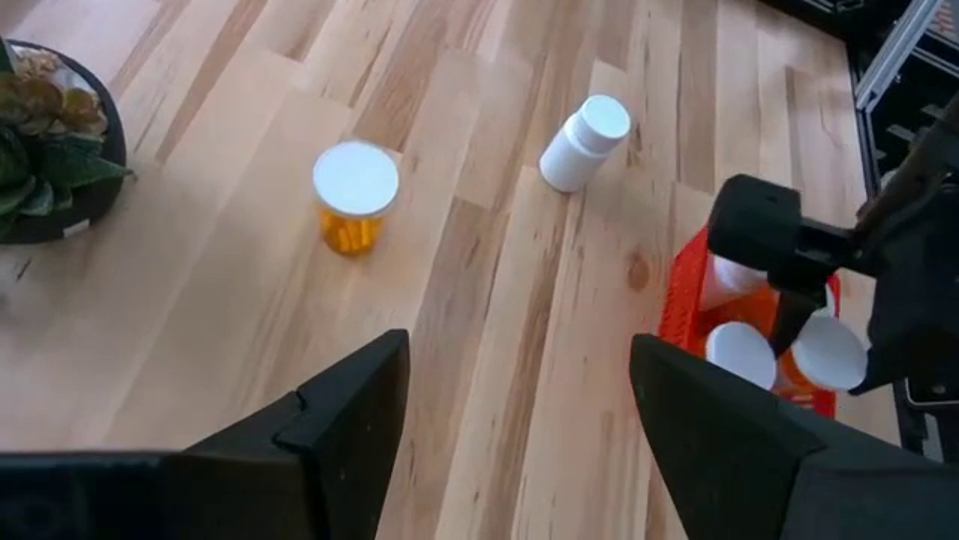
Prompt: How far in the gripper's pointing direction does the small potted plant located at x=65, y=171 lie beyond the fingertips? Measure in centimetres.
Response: Moving straight along its axis, the tool tip reaches the level of the small potted plant located at x=65, y=171 after 12.2 centimetres.

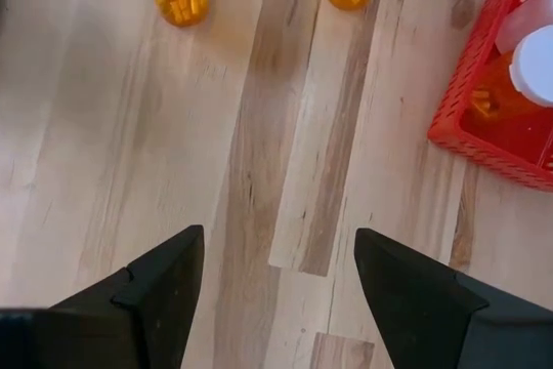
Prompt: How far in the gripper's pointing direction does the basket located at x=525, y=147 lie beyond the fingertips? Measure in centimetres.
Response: Moving straight along its axis, the tool tip reaches the level of the basket located at x=525, y=147 after 14.4 centimetres.

